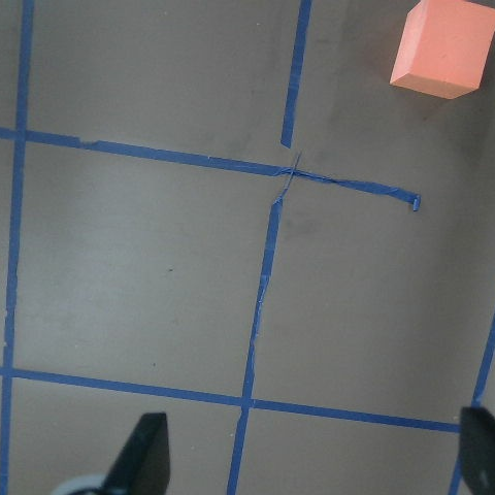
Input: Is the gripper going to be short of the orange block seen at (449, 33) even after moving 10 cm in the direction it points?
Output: Yep
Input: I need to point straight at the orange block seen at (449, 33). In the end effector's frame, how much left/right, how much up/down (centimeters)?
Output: 12.2 cm to the right, 20.3 cm up
